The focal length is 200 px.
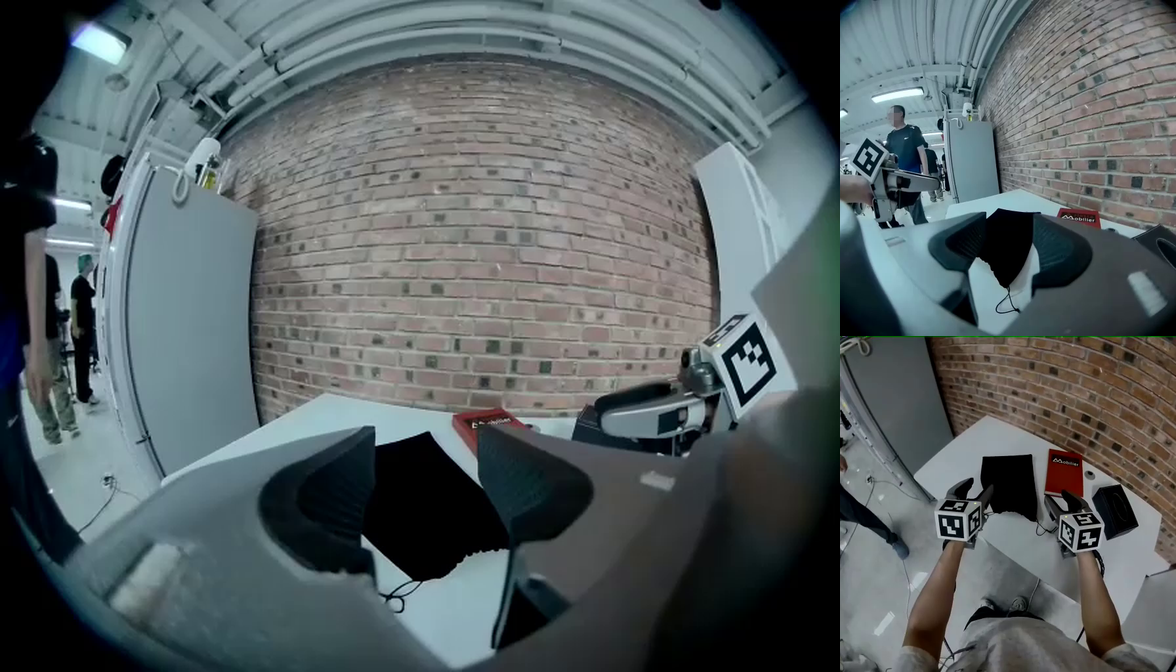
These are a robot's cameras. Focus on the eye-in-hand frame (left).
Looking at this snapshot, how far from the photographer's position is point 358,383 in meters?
0.69

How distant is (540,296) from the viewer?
1.821 ft

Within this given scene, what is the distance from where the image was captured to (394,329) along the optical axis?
2.121ft

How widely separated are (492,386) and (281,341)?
0.85 meters

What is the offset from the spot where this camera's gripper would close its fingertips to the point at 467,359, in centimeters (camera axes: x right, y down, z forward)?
(13.7, 3.4, 50.2)

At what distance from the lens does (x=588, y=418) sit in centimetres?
36.6

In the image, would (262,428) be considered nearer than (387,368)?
Yes

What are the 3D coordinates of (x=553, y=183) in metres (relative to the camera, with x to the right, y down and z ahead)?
(0.446, -0.504, 0.505)

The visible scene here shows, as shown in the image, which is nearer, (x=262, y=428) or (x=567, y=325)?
(x=262, y=428)

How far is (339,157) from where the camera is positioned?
2.060 feet

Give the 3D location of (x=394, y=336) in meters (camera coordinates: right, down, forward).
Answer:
(-0.090, 0.014, 0.648)

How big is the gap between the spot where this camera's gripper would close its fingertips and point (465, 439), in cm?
42.0

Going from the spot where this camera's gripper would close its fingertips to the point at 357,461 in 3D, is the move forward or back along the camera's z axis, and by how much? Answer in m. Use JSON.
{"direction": "back", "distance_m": 0.037}

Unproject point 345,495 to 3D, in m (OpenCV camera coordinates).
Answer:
(-0.030, 0.064, 0.062)

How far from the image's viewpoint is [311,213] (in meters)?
0.67

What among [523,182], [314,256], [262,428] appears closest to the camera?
[262,428]

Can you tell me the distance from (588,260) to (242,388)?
1400mm

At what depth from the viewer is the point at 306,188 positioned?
0.66 m

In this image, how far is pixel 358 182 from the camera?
62.3 centimetres

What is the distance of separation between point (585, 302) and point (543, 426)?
1.373ft

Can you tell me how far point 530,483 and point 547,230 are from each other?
28.00 inches

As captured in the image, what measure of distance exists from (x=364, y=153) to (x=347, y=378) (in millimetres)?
881

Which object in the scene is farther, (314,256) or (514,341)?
(314,256)

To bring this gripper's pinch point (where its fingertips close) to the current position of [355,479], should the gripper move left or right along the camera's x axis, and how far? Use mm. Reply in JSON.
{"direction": "left", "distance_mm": 36}

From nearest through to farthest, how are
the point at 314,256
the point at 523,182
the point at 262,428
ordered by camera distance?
the point at 262,428 → the point at 523,182 → the point at 314,256

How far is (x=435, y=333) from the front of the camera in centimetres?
62.4

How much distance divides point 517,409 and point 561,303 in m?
0.37
